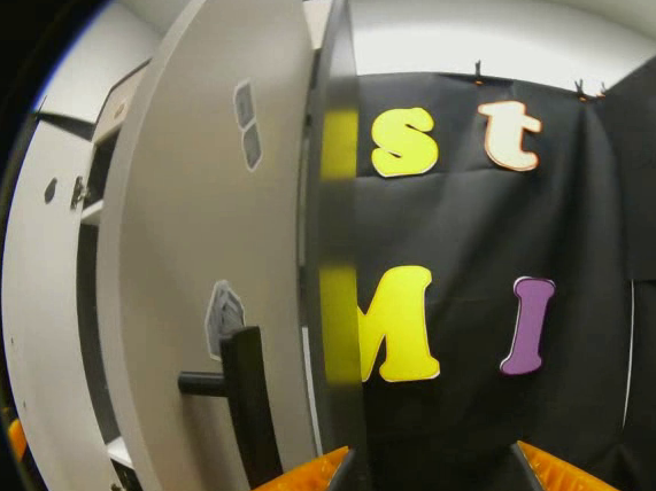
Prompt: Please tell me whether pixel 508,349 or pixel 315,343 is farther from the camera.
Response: Pixel 508,349.

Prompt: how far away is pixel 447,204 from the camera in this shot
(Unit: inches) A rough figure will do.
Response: 34 inches.

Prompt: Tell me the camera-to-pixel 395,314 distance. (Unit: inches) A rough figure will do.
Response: 33 inches.

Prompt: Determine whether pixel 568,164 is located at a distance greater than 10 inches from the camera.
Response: Yes.

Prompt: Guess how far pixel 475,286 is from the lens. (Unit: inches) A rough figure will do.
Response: 32 inches.

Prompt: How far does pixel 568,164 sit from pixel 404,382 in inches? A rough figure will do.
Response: 34 inches.

